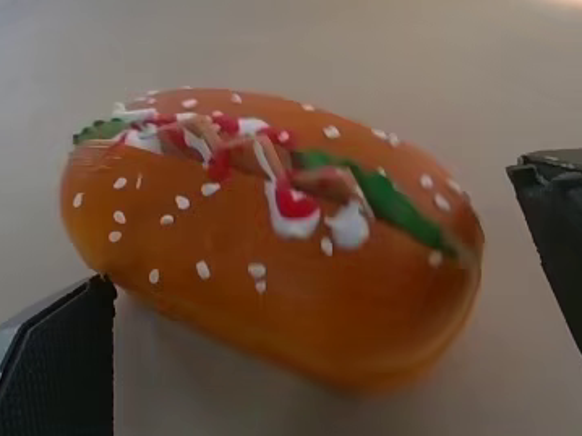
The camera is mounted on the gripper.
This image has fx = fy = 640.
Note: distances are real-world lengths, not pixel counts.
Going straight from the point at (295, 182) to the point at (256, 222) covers 8 mm.
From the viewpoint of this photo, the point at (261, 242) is 94 mm away.
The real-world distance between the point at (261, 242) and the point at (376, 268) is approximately 17 mm.
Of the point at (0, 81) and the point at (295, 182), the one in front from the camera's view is the point at (295, 182).
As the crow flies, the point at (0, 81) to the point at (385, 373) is 136 mm.
